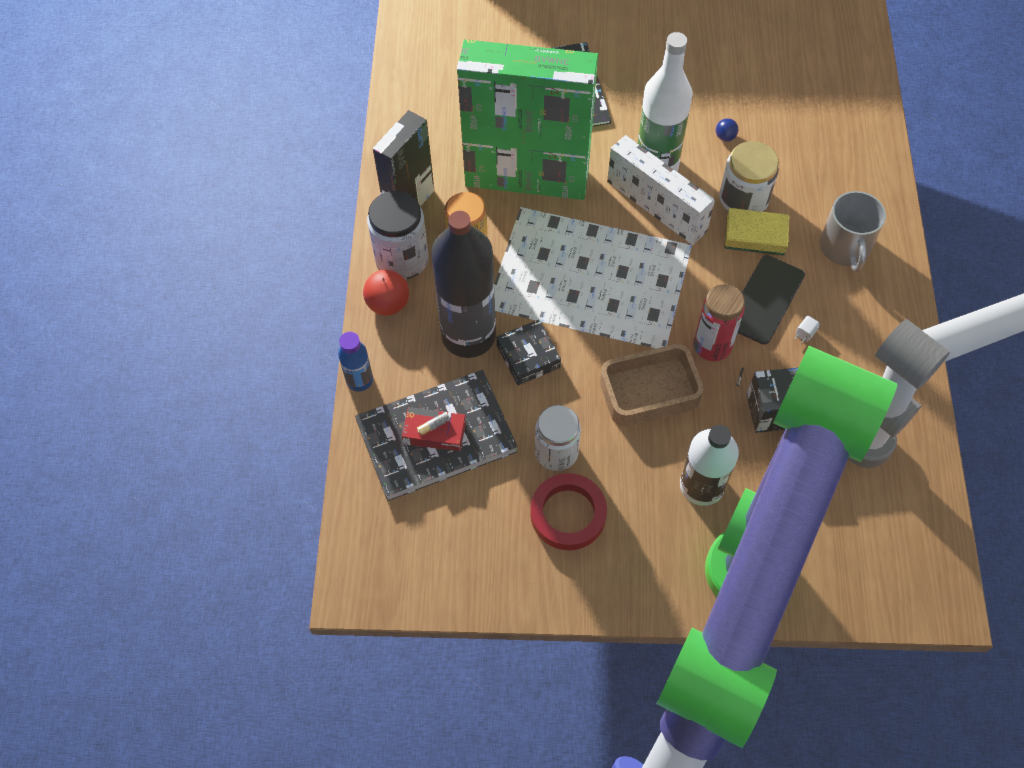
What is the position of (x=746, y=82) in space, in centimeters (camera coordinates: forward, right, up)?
(210.3, 42.5, 54.6)

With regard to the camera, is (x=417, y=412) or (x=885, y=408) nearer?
(x=885, y=408)

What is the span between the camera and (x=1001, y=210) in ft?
9.210

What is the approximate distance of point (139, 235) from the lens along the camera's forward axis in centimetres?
279.2

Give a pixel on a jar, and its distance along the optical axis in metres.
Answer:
(557, 438), 1.663 metres

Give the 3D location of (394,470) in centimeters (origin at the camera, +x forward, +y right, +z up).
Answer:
(173.1, -17.5, -12.9)

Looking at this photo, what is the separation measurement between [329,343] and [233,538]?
1.634 feet

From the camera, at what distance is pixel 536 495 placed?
170.6cm

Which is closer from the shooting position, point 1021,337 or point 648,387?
point 648,387

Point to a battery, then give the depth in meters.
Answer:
(433, 424), 1.722 meters

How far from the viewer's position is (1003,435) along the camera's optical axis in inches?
99.55

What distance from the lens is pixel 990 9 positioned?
311.4 centimetres

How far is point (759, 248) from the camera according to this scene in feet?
6.295

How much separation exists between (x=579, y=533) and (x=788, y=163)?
0.788 m

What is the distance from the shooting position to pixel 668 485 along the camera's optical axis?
173.8 cm

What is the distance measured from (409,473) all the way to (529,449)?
186mm

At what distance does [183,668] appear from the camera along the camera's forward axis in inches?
90.77

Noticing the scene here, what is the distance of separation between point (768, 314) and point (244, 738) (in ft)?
4.199
